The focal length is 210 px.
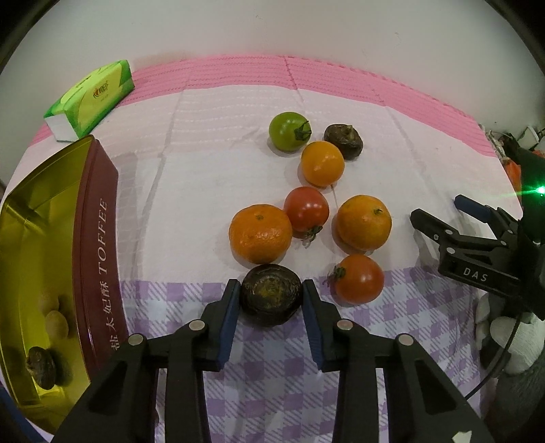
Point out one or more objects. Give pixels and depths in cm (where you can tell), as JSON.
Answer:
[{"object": "gold toffee tin", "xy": [102, 238], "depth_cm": 11.3}, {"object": "green tomato", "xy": [289, 131], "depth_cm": 15.9}, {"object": "dark wrinkled passion fruit", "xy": [270, 299], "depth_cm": 10.9}, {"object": "green tissue pack", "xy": [92, 99]}]

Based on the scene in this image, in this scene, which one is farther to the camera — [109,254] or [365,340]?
[109,254]

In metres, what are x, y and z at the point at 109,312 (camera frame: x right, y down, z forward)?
(-0.102, 0.051, 0.096)

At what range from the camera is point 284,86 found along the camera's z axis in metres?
0.24

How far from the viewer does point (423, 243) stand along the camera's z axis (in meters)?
0.16

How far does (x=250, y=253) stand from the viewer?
118 millimetres

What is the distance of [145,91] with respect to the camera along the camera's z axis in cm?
22.7

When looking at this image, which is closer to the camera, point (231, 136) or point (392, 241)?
point (392, 241)

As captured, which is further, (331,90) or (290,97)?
(331,90)

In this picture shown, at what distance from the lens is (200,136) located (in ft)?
0.60

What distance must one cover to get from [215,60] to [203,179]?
0.29 meters

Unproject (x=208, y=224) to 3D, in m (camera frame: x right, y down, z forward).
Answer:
(-0.045, -0.006, 0.147)

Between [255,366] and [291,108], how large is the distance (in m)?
0.25

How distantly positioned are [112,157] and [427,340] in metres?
0.35

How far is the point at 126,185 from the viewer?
0.508ft

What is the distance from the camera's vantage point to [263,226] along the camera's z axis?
119 millimetres

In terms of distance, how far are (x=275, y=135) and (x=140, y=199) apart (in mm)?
126

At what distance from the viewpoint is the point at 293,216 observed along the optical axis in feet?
0.44
